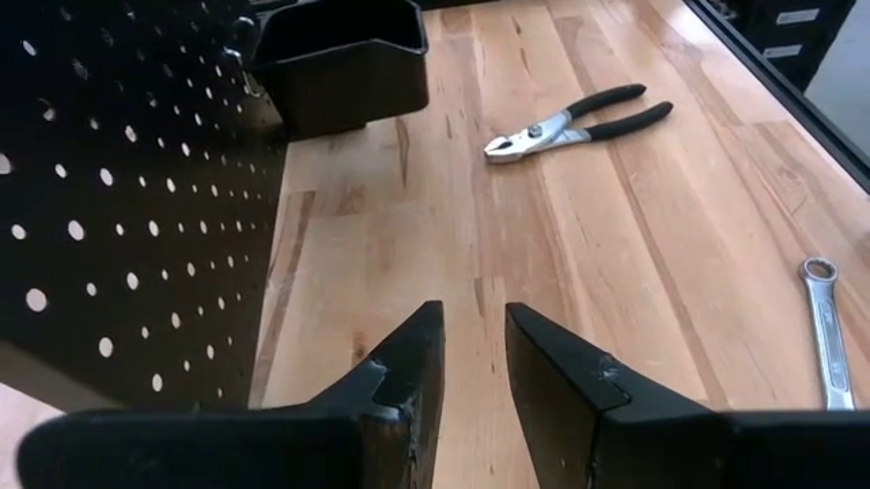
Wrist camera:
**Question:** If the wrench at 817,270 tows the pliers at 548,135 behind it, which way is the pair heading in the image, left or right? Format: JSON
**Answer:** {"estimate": "right"}

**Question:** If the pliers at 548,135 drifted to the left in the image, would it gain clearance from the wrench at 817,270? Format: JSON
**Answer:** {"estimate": "yes"}

